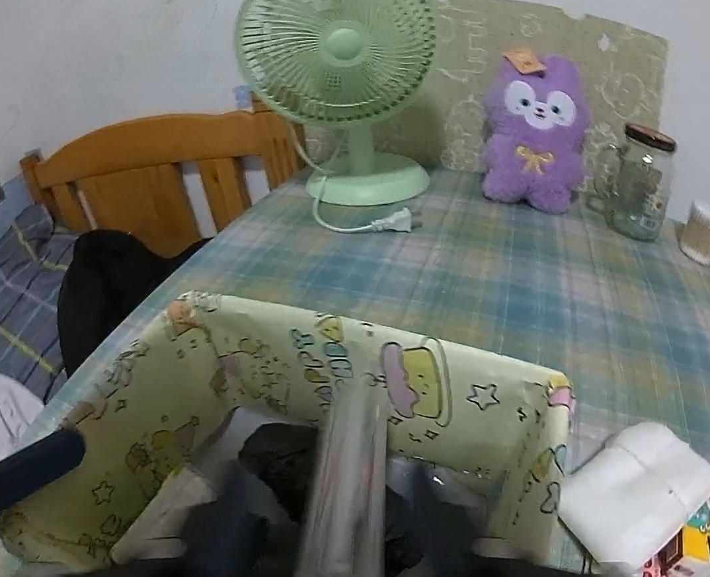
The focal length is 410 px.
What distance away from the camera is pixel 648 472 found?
0.519 ft

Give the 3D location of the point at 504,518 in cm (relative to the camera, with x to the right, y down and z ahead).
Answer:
(6.1, 8.7, 13.4)

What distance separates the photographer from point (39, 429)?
246mm

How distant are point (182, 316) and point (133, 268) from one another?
658 millimetres

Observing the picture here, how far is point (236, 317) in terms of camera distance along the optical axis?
0.197 metres

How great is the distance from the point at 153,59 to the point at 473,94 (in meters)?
0.586

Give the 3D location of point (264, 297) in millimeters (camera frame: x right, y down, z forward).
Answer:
(-82, 7, 365)

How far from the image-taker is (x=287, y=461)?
17.5cm

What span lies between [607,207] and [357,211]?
1.098 ft

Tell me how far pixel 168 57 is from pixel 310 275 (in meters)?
0.589

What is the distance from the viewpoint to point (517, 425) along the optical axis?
0.161m

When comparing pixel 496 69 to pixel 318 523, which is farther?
pixel 496 69

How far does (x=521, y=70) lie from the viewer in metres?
0.442

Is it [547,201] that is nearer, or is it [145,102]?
[547,201]

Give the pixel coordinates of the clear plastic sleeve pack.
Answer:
(346,501)

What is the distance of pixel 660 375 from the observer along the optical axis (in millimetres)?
257

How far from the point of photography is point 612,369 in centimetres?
26.6

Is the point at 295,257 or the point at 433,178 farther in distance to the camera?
the point at 433,178
